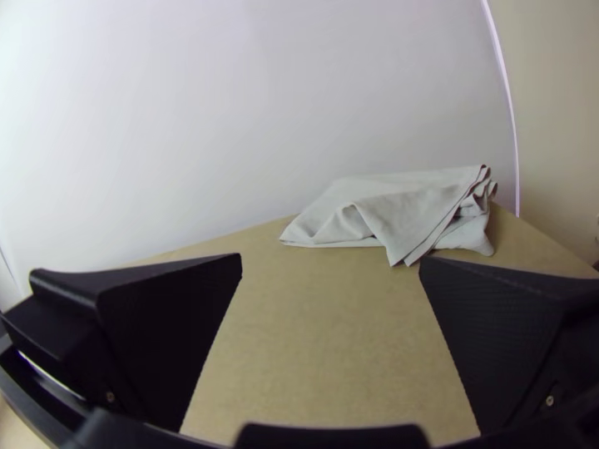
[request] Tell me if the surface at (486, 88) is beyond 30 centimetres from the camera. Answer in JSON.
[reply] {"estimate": true}
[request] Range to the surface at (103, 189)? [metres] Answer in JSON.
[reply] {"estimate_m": 0.590}
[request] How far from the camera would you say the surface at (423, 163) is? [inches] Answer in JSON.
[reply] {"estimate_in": 22.0}
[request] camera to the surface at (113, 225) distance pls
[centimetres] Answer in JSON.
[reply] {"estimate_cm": 62.8}
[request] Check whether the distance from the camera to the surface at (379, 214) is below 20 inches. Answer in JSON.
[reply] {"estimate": true}
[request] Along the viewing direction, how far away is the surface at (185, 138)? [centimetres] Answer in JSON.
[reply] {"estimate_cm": 54.7}
